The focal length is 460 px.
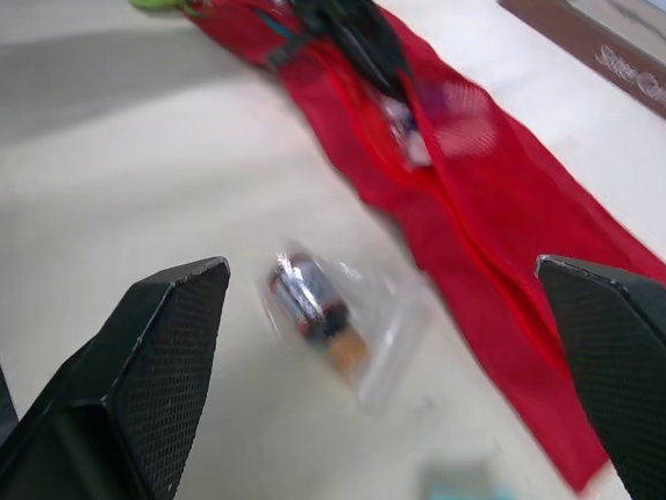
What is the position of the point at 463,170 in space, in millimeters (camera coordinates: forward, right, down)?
(305, 88, -54)

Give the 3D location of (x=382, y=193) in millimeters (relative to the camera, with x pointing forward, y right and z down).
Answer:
(291, 32, -36)

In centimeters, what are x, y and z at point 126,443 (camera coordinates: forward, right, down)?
(5.9, -2.7, 2.5)

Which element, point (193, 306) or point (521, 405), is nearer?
point (193, 306)

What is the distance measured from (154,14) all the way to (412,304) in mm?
320

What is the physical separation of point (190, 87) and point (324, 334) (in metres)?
0.22

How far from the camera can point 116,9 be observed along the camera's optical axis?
368mm

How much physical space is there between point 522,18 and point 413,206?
0.38 metres

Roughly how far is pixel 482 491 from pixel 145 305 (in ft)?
0.65

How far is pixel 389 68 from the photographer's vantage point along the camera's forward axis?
30.6cm

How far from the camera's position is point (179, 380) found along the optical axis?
7.4 cm

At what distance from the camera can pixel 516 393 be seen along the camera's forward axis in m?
0.23

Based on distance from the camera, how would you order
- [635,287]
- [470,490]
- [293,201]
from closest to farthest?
[635,287] < [470,490] < [293,201]

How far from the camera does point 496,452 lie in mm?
219

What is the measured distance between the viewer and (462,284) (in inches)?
10.27

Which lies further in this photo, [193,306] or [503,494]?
[503,494]

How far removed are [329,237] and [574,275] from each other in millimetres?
194

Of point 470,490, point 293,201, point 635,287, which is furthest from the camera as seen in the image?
point 293,201

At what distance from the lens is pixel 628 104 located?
0.46 metres

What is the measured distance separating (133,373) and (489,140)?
0.31 m

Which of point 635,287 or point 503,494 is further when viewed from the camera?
point 503,494

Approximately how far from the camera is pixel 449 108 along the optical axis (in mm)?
330

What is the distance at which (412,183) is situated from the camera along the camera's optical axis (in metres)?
0.29
